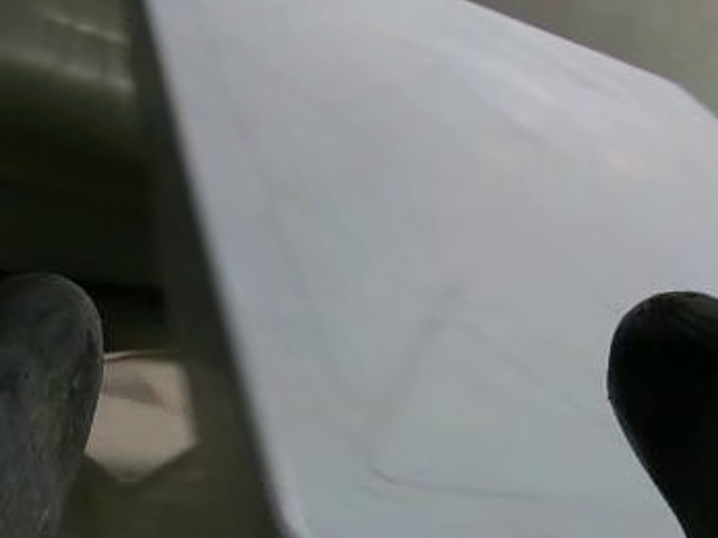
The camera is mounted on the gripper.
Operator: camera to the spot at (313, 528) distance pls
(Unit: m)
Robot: 0.21 m
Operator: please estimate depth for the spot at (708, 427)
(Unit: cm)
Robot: 9 cm
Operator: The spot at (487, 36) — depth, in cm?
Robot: 82 cm
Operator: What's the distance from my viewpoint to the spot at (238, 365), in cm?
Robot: 25 cm
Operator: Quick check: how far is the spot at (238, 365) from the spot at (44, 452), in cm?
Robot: 17 cm
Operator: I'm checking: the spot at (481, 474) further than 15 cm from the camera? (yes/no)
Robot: Yes
